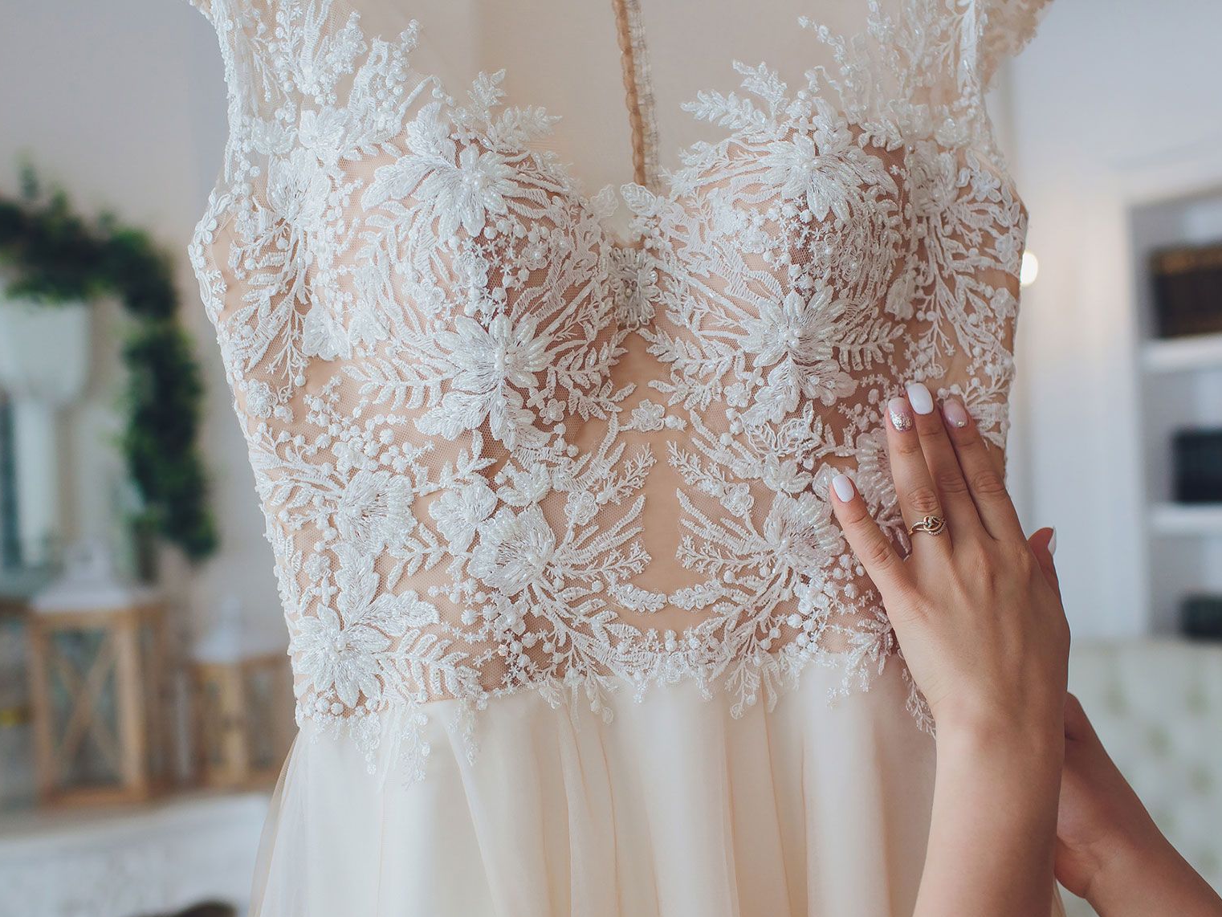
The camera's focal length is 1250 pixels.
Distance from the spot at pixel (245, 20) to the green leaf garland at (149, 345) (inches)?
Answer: 50 in
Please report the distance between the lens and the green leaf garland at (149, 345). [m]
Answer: 1.72 m
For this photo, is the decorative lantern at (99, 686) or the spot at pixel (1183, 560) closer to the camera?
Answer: The decorative lantern at (99, 686)
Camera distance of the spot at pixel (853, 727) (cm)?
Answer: 59 cm
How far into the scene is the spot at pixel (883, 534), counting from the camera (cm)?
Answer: 59 cm
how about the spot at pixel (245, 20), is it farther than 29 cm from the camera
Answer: Yes
